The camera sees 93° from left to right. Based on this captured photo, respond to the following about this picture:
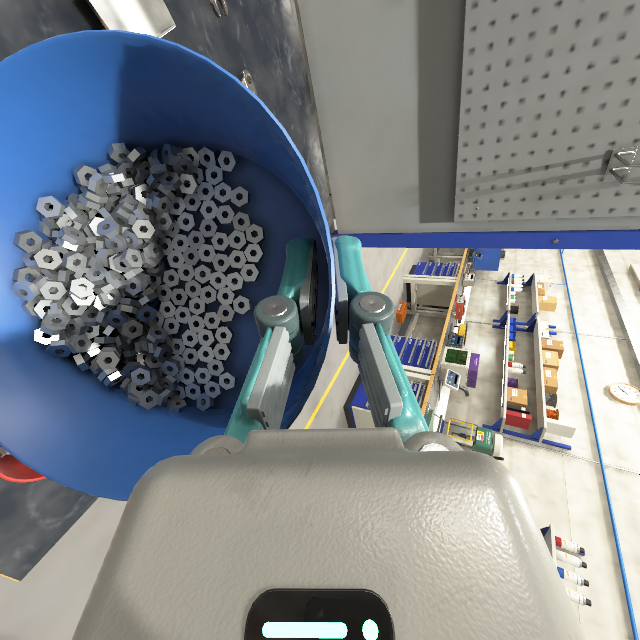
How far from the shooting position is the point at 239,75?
18.56 inches

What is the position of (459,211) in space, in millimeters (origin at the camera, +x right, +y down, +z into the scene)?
(279, -217, 606)

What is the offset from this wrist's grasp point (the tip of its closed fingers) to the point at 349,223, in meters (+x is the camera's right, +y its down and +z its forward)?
(0.071, -0.221, 0.620)

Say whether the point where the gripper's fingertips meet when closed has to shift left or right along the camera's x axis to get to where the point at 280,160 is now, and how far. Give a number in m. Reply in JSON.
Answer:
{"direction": "left", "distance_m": 0.019}

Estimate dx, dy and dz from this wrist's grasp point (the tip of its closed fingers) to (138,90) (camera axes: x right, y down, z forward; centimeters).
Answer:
(-7.7, -7.6, -1.0)

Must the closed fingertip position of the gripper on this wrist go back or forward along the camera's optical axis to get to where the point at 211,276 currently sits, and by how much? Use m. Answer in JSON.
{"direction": "forward", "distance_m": 0.041}

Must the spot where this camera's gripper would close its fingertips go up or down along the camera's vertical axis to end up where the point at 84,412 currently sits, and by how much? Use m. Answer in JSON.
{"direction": "down", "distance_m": 0.067}

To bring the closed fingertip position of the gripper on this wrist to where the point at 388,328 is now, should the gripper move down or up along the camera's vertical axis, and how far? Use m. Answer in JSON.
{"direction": "down", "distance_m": 0.022}

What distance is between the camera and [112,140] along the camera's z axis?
0.496 ft

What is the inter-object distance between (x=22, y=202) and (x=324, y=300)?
0.155m

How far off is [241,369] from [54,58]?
6.01 inches

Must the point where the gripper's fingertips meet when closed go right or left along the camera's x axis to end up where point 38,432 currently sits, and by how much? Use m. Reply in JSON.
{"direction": "left", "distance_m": 0.129}

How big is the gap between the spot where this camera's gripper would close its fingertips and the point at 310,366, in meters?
0.040

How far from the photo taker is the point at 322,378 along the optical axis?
9.094ft

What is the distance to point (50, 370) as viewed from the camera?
6.23 inches

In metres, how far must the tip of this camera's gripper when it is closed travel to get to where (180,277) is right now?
0.095

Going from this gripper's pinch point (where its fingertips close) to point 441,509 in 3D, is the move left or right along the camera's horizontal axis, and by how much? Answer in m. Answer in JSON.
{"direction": "right", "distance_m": 0.017}

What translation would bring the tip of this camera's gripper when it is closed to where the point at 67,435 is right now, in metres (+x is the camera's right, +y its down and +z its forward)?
(-0.121, 0.073, 0.007)

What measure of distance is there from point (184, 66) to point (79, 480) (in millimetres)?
165

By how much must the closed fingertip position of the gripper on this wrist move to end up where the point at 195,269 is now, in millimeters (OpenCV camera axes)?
(-75, -11, 42)
